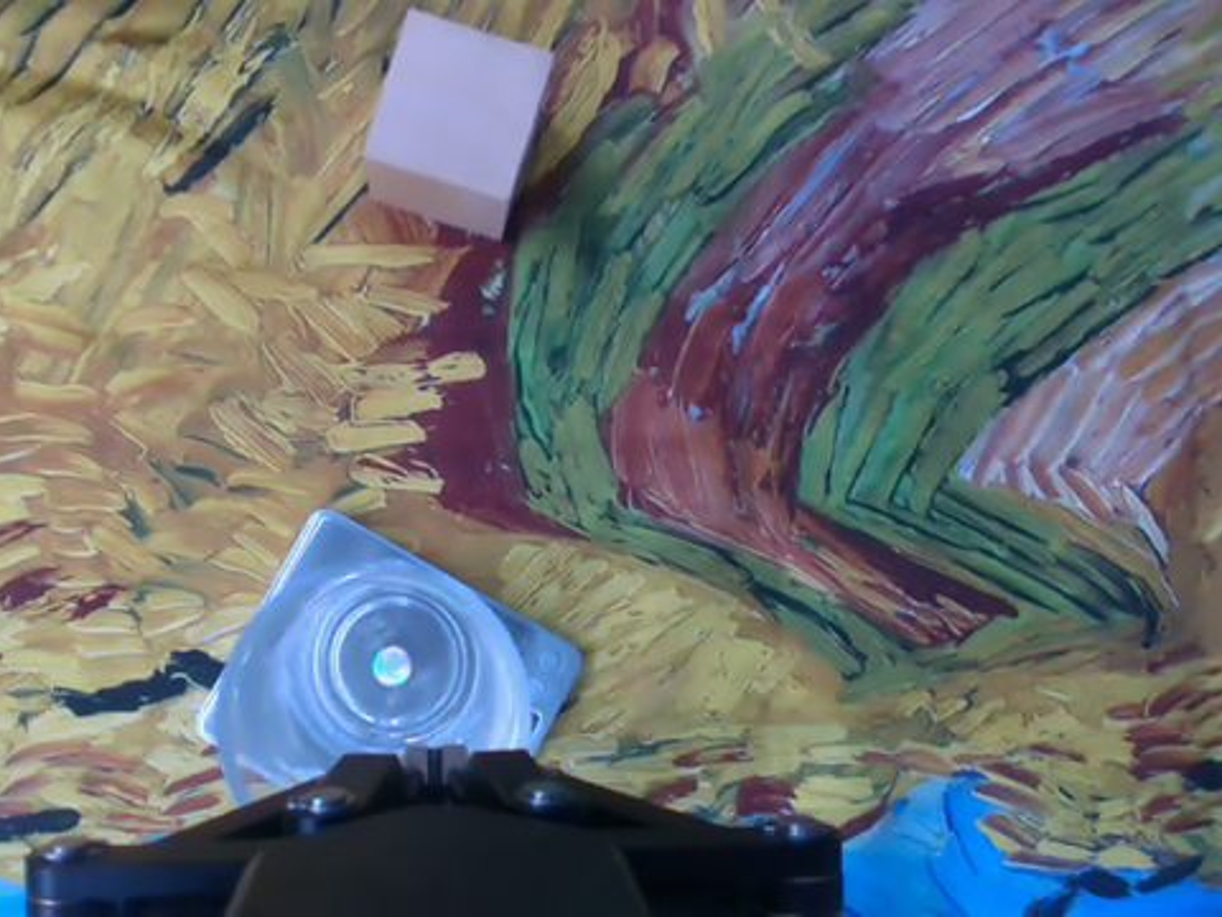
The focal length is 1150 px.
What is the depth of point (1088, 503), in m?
0.480
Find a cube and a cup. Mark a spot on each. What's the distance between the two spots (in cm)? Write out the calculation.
Cube: pixel (462, 118), depth ≈ 43.0 cm
Cup: pixel (390, 668), depth ≈ 46.5 cm
Offset in the image plane ≈ 21.4 cm
Depth offset = 46.5 - 43.0 = 3.5 cm
Distance = √(offset in the image plane² + depth offset²) = √(21.4² + 3.5²) = 21.7 cm
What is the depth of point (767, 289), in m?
0.487
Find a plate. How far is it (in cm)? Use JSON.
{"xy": [530, 678], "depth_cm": 46.5}
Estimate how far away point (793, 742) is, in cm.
47.3
